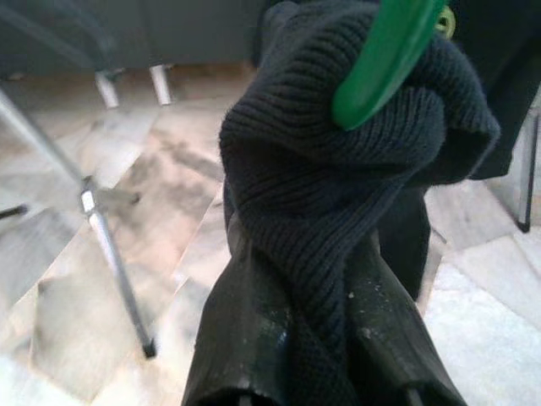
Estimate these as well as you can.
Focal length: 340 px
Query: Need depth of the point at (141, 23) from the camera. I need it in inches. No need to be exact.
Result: 36 inches
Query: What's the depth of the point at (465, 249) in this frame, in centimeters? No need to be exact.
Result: 94 centimeters
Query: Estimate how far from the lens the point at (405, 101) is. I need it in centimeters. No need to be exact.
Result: 6 centimeters
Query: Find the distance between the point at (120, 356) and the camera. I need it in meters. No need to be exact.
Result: 0.75 meters
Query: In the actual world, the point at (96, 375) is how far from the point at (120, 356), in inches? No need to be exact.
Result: 2 inches
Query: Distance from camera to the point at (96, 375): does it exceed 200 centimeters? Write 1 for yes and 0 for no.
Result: 0
